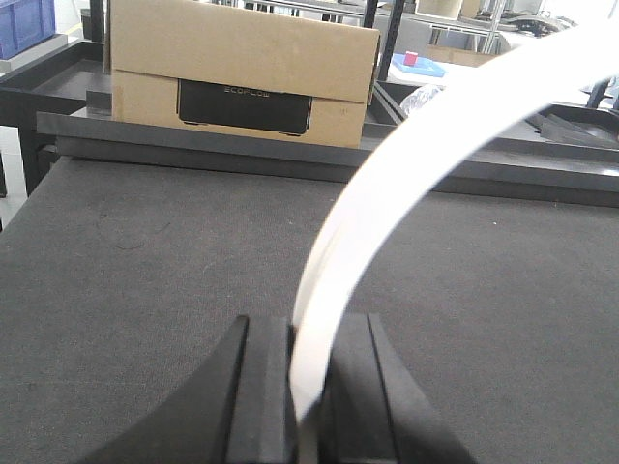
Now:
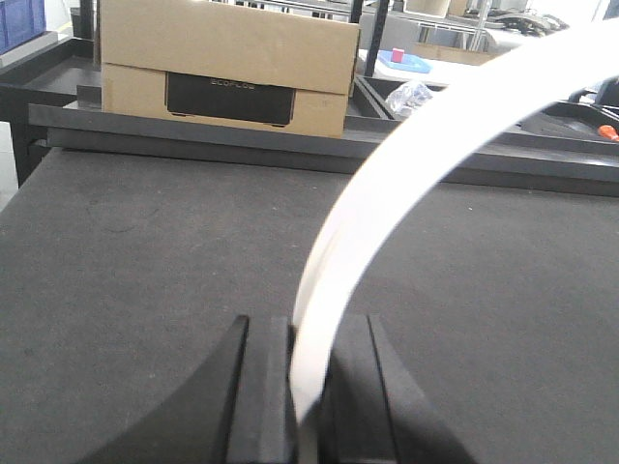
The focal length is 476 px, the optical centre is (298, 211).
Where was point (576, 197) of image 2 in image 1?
[603, 210]
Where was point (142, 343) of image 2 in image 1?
[153, 375]
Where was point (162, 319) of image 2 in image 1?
[174, 347]
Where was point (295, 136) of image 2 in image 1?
[311, 146]
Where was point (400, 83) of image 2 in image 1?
[415, 88]
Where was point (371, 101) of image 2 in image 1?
[386, 107]
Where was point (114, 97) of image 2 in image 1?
[125, 104]
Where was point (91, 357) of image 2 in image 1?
[99, 390]
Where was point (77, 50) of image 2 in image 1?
[87, 53]
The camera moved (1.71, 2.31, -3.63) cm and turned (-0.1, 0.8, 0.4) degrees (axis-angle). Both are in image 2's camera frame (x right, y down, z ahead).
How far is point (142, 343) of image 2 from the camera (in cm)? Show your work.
Same point in image 1: (153, 375)
Lens distortion: small
With the camera's turn undone = (153, 375) rotated by (0.1, -0.8, -0.4) degrees = (147, 376)
Disparity in y = 376 - 343 = 33 px
Pixels from centre = 376 - 211 = 165 px
Depth = (focal length * move down - pixels from centre * move ahead) / disparity = (476 * 2.31 - 165 * (-3.63)) / 33 = (1099.56 - (-598.95)) / 33 = 1698.51 / 33 = 51.5 cm
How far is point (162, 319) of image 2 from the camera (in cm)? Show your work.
Same point in image 1: (174, 347)
Lens distortion: small
With the camera's turn undone = (174, 347) rotated by (0.1, -0.8, -0.4) degrees = (168, 347)
Disparity in y = 347 - 319 = 28 px
Pixels from centre = 347 - 211 = 136 px
Depth = (focal length * move down - pixels from centre * move ahead) / disparity = (476 * 2.31 - 136 * (-3.63)) / 28 = (1099.56 - (-493.68)) / 28 = 1593.24 / 28 = 56.9 cm
